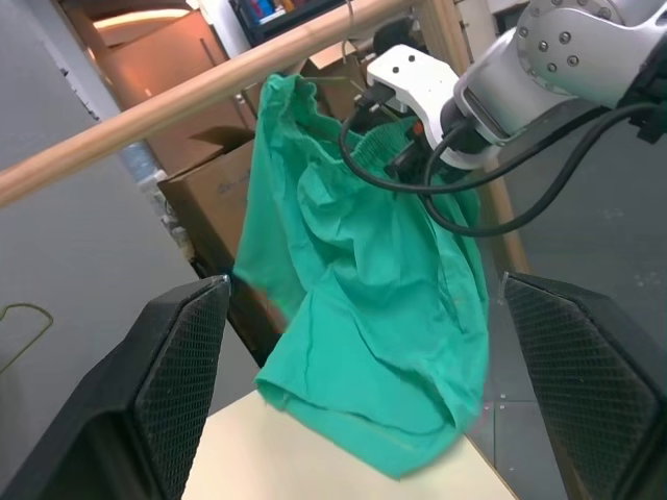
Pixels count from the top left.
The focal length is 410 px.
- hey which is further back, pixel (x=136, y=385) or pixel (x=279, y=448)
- Pixel (x=279, y=448).
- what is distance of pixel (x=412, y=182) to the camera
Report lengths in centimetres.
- 32.7 cm.
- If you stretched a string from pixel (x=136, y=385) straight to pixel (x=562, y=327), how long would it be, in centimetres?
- 7.6 cm.
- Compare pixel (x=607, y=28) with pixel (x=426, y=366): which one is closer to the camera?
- Pixel (x=607, y=28).
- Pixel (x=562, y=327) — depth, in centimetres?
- 7.9 cm.
